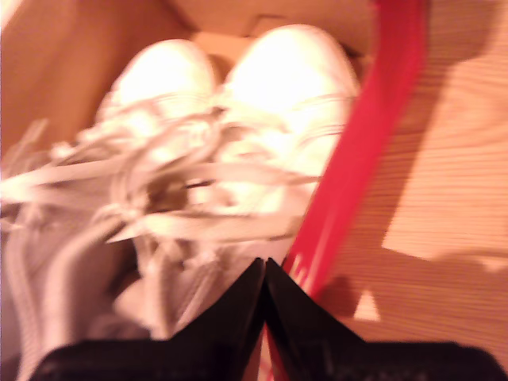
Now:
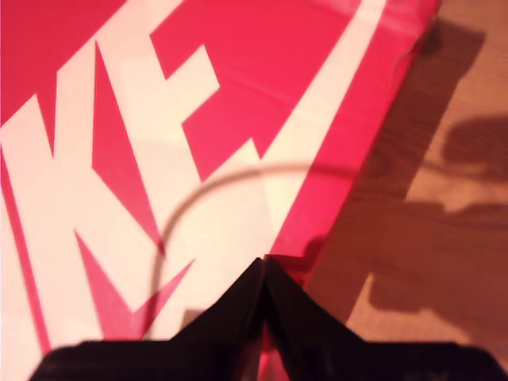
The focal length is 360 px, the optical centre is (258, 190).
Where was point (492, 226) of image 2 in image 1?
out of view
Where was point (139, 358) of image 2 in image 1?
on the gripper
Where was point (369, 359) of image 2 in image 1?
on the gripper
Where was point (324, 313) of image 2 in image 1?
on the gripper
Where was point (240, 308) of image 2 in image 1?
on the gripper
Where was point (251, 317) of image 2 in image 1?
on the gripper
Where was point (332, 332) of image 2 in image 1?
on the gripper
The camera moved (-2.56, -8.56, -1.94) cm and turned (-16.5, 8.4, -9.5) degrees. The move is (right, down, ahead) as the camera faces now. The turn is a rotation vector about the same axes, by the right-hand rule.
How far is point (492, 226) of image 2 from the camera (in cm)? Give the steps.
In image 1: out of view, so can't triangulate
Depth ≈ 21.9 cm
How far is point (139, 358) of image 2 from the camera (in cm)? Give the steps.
In image 1: it moves with the camera, so can't triangulate
Depth ≈ 5.4 cm
